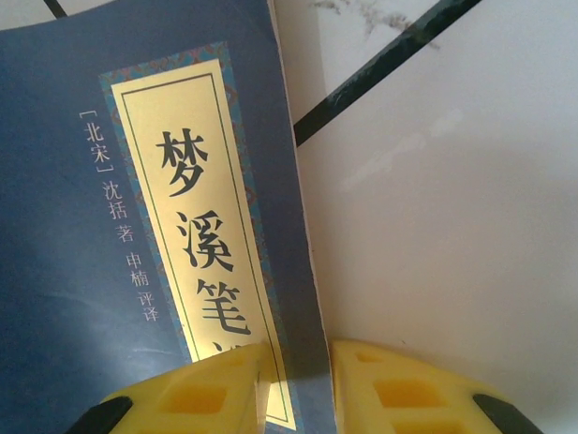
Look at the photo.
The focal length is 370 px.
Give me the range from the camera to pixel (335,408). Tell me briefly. Its depth is about 8.8 cm.
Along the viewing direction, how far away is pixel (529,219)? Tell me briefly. Approximately 6.1 cm.
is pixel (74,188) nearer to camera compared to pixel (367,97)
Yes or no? no
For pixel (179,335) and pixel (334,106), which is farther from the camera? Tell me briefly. Pixel (179,335), it's more distant.
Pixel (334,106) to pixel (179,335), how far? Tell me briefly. I get 7.4 cm.
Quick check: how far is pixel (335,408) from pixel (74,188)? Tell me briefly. That's roughly 8.6 cm.
